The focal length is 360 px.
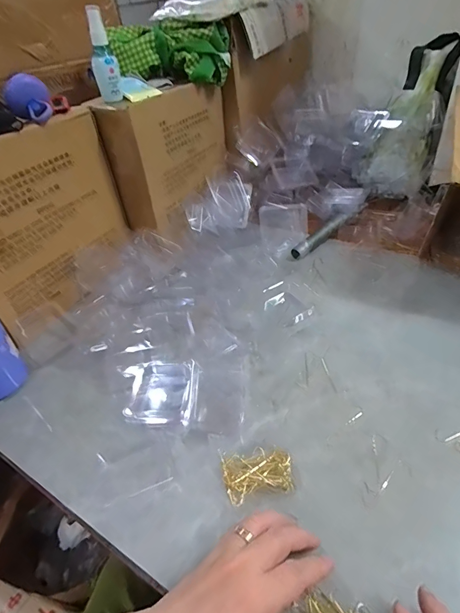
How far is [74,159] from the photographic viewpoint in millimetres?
561

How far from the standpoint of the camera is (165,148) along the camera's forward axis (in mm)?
640

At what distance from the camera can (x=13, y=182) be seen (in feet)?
1.61

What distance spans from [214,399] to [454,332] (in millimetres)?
343

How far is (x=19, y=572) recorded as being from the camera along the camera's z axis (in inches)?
25.77

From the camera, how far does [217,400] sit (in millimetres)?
442

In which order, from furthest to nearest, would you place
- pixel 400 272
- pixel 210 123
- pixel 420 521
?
pixel 210 123 > pixel 400 272 > pixel 420 521

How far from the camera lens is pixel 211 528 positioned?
1.111 ft

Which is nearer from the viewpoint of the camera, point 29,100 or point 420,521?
point 420,521

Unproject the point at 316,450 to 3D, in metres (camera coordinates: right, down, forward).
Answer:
(0.092, 0.154, 0.391)

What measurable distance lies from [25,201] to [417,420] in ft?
1.90

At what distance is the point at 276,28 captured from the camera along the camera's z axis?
0.75 meters

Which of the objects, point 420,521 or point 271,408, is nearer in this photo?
point 420,521

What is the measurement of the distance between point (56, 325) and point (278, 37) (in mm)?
739

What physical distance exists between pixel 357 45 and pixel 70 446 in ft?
3.47

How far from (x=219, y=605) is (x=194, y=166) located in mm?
682

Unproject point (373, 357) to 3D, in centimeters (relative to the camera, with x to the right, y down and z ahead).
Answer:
(19.0, 6.7, 48.4)

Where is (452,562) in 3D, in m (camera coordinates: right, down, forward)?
(0.184, 0.212, 0.305)

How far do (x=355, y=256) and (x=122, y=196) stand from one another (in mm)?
439

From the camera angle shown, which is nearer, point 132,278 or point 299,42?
point 132,278

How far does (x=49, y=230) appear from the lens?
1.819ft

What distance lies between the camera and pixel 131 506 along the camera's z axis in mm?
364

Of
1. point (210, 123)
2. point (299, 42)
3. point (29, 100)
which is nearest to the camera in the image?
point (29, 100)
